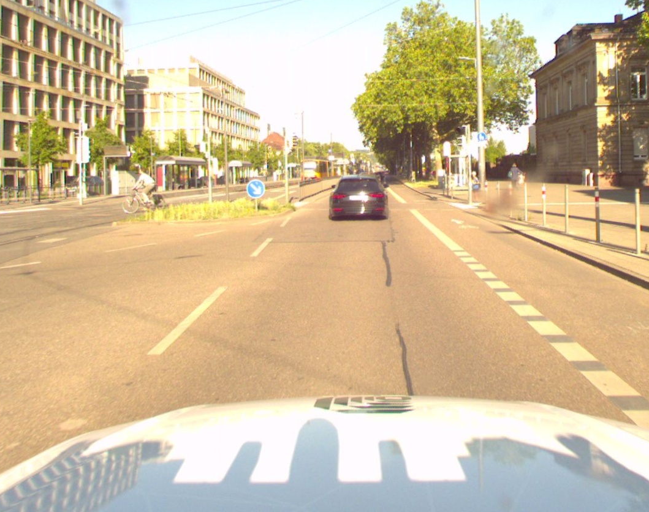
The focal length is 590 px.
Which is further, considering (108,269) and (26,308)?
(108,269)

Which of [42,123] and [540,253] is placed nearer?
[540,253]

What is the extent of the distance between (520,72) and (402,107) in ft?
41.0

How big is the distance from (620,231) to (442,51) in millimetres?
44719

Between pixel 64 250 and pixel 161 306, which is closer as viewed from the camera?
pixel 161 306

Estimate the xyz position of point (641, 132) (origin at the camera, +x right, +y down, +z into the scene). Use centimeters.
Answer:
(2069, -789, 3693)

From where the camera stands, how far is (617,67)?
3633 cm

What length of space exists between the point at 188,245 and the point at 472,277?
6.90 m

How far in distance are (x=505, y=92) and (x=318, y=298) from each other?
52834 millimetres

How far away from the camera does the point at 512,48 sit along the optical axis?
180 feet

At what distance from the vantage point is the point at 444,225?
16626mm

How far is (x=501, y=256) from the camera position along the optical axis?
420 inches

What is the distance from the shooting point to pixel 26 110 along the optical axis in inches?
2458

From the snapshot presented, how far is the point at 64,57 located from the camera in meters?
69.1

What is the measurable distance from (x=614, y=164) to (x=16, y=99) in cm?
5592

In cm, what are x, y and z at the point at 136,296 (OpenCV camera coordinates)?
(-238, 47, 791)

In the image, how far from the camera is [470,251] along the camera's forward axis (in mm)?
11450

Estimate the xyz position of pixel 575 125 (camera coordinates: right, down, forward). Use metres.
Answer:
(18.30, -9.32, 41.40)

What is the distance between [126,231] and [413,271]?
10057mm

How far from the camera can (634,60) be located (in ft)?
119

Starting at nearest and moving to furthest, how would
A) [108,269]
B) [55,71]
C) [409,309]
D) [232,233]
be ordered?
1. [409,309]
2. [108,269]
3. [232,233]
4. [55,71]

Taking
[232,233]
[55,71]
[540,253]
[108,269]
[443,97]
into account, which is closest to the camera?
[108,269]

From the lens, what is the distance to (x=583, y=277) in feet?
28.0
